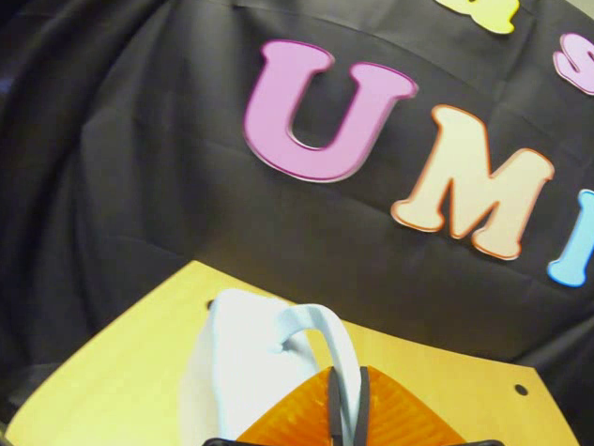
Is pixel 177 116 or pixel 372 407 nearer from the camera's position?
pixel 372 407

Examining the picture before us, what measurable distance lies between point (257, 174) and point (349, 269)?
1.013 feet

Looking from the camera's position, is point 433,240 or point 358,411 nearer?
point 358,411

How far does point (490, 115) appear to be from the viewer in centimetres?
47.8

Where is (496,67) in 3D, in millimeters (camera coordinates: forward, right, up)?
(440, 386, 384)

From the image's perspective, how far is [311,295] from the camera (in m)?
0.71

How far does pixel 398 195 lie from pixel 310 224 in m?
0.20

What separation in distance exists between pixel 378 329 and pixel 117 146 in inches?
33.50

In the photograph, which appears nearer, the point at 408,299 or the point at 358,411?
the point at 358,411

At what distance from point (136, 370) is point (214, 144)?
518 mm

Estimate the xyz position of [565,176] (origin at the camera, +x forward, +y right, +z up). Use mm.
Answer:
(469, 591, 136)

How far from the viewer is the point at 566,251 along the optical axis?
520 mm

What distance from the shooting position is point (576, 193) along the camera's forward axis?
472 millimetres

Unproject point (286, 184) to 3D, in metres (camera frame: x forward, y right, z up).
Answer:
(0.616, -0.023, 0.090)

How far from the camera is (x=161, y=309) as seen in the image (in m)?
0.55

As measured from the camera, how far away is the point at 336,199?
1.972 ft

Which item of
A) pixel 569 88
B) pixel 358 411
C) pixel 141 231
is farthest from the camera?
pixel 141 231

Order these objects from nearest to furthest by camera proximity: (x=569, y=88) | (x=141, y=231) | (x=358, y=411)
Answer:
1. (x=358, y=411)
2. (x=569, y=88)
3. (x=141, y=231)

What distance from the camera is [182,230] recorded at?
724 mm

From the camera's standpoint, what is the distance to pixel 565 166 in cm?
46.2

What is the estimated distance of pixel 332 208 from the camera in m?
0.61

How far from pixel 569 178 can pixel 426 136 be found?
0.37 metres

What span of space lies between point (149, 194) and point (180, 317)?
353mm
